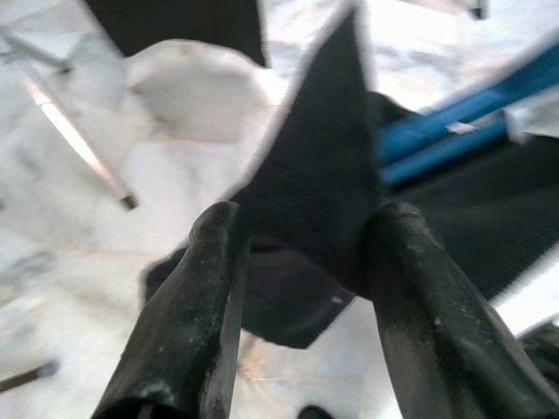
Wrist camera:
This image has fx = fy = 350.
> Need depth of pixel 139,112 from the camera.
about 92.2 cm
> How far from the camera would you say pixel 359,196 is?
about 9.1 cm
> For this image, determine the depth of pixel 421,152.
about 11.4 cm
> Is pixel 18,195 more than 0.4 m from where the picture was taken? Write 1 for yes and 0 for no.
1
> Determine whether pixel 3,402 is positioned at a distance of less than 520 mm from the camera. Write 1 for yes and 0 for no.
0
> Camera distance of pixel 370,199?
about 9.1 cm
